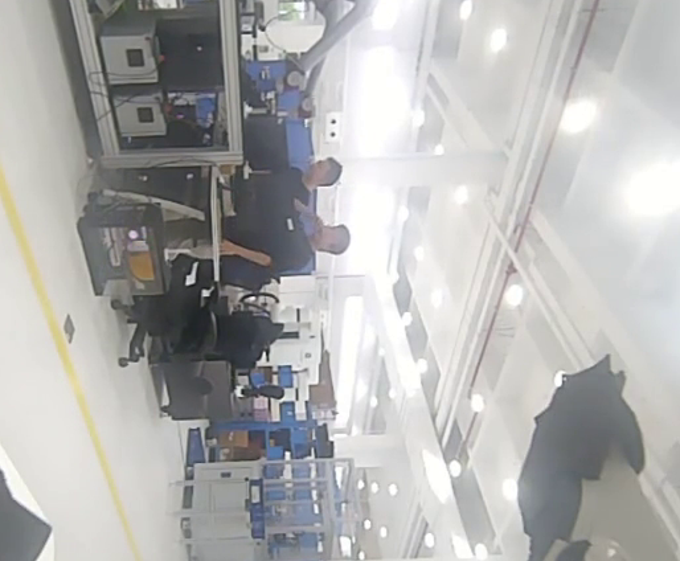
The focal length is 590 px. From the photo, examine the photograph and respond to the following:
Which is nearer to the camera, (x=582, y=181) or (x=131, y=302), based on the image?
(x=131, y=302)

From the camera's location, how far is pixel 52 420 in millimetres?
2561

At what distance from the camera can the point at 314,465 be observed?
20.119 feet

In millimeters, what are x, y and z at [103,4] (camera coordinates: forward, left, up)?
(3065, 1219, 1356)

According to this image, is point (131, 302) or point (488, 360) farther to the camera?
point (488, 360)

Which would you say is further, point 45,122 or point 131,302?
point 131,302

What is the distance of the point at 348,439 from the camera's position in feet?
21.06

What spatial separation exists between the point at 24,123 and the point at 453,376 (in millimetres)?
5201

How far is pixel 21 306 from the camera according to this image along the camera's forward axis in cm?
234.0

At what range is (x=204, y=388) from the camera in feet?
16.51

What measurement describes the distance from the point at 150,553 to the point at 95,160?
2.93 m

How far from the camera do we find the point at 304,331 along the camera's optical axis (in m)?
5.53

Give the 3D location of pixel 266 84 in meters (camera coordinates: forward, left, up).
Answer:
(3.741, 0.482, 1.147)

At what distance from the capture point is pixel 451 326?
6.68m

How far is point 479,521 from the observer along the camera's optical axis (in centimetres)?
653.0

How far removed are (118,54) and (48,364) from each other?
5.433 ft

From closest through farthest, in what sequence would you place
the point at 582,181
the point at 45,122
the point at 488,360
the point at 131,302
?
the point at 45,122 < the point at 131,302 < the point at 582,181 < the point at 488,360

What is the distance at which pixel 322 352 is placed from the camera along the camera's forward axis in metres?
5.87

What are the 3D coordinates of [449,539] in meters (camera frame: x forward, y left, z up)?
(6.438, -1.180, -2.937)

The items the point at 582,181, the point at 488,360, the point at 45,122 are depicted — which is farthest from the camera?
the point at 488,360

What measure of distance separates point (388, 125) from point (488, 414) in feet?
10.79

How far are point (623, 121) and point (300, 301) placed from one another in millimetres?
2952

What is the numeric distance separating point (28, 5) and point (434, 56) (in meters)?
4.66
